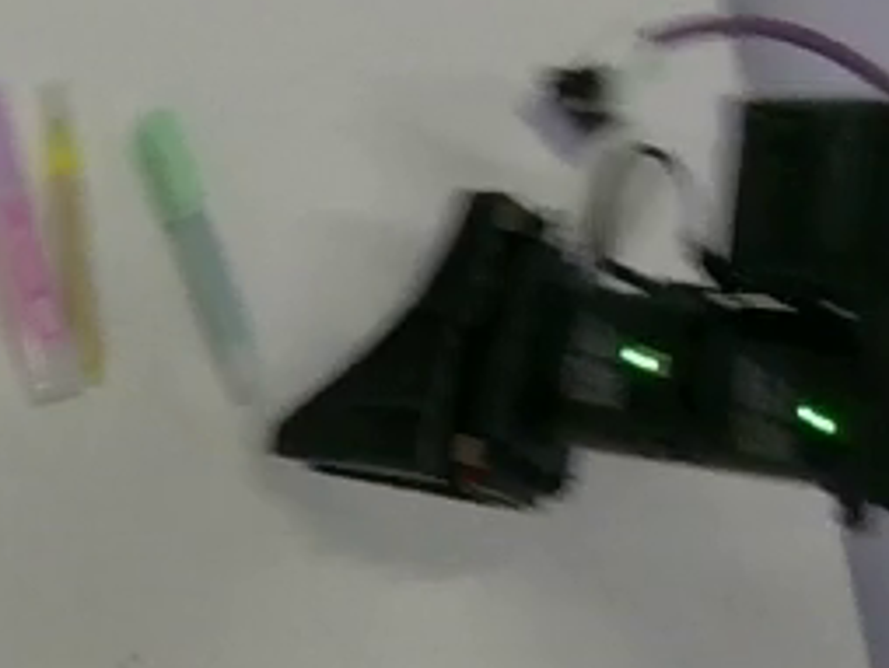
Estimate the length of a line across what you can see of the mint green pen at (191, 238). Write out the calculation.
Real span: about 12.3 cm
Edge pixels: (149, 117), (248, 401)
Span in the image = sqrt((248 - 149)^2 + (401 - 117)^2) = 301 px
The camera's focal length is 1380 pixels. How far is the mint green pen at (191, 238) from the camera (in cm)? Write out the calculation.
Depth = focal length * real span / span in the image = 1380 * 12.3 / 301 = 56.4 cm
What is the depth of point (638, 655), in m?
0.664
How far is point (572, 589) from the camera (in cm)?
64.8
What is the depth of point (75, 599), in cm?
49.0
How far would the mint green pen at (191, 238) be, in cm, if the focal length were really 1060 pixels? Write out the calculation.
Depth = focal length * real span / span in the image = 1060 * 12.3 / 301 = 43.3 cm
